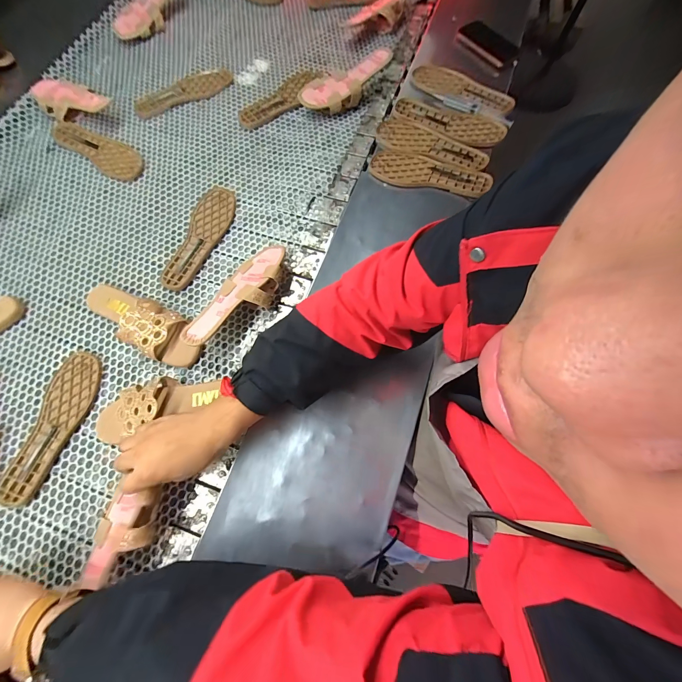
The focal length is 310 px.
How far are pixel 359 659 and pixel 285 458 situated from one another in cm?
27.7

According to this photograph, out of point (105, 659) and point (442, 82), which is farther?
point (442, 82)

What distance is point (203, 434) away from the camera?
40.1cm

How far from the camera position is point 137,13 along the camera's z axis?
2.635 ft

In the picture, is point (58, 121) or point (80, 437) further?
point (58, 121)

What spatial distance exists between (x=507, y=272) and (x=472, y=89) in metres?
0.685

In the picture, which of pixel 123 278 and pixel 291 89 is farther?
pixel 291 89

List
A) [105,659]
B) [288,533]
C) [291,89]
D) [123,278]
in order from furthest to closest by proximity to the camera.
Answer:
[291,89] > [123,278] > [288,533] > [105,659]

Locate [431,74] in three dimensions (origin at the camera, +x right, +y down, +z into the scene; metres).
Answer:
(0.202, -0.597, 0.686)

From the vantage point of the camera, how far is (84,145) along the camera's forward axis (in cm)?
70.2

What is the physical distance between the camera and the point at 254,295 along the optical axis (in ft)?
1.729

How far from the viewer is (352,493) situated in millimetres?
455

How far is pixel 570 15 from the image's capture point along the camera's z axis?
1262 mm

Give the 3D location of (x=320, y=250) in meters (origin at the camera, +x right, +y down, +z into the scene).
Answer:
(-0.042, -0.181, 0.616)

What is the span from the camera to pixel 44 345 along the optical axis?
56.3 centimetres

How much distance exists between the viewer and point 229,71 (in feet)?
2.557

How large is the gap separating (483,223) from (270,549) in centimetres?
48.3

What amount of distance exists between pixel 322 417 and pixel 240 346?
0.651 feet

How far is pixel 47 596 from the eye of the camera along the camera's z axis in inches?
12.62

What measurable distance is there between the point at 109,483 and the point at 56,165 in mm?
720

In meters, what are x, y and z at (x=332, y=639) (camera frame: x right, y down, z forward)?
(-0.006, 0.221, 0.228)

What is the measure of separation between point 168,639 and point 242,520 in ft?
0.555

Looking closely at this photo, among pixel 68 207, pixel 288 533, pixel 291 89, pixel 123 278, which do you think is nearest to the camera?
pixel 288 533
